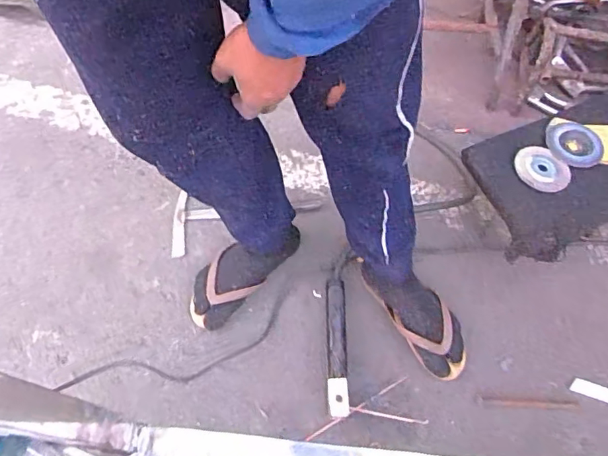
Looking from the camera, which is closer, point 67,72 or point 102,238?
point 102,238

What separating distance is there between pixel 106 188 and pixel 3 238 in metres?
0.213

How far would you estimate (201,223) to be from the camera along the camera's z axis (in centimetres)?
100.1

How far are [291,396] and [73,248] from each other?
515 millimetres

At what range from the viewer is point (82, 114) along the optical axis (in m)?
1.115

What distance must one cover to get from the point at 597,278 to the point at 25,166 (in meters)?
1.124

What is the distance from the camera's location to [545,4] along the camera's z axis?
119.5 cm

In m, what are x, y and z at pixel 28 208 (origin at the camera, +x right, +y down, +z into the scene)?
(-0.555, -0.039, 1.060)

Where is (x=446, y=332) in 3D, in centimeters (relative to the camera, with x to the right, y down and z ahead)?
(23.0, 16.8, 84.8)

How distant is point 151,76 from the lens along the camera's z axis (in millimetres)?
518

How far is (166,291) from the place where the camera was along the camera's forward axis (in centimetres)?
94.5

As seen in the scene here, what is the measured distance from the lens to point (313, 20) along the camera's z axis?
41.5cm

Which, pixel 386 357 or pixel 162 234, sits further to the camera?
pixel 162 234

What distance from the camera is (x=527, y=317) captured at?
89.7cm

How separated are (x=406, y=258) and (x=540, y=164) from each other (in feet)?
0.825

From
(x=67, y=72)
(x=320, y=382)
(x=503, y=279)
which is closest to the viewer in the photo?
(x=320, y=382)

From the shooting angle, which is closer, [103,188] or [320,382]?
[320,382]

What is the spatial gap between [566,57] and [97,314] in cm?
112.5

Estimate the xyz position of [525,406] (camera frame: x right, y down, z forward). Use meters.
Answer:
(0.342, 0.277, 0.815)

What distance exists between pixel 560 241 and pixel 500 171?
0.137 metres

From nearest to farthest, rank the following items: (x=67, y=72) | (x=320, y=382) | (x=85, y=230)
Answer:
(x=320, y=382), (x=85, y=230), (x=67, y=72)

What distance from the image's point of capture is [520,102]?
1171mm

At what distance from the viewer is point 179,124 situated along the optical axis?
0.571m
